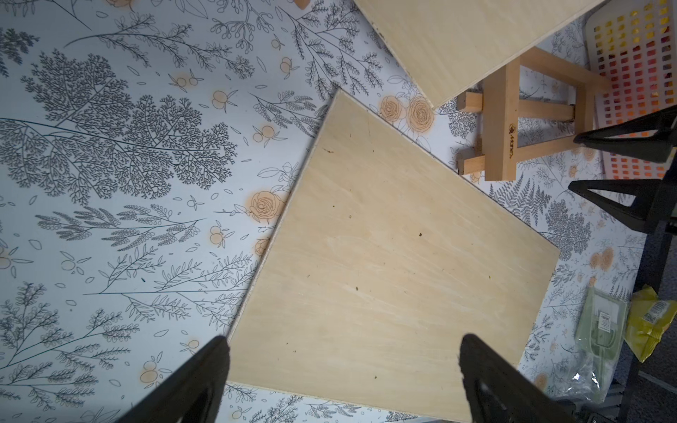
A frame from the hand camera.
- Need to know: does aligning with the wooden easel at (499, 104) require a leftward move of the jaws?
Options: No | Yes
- No
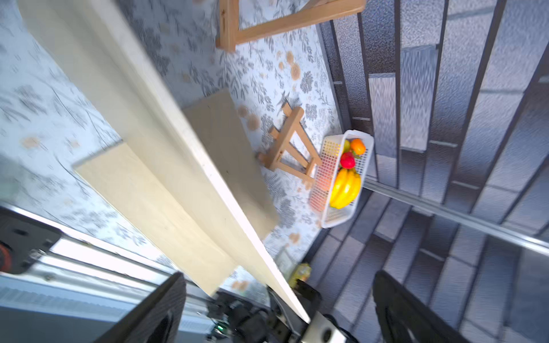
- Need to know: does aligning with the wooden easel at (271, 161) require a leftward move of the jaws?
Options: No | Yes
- Yes
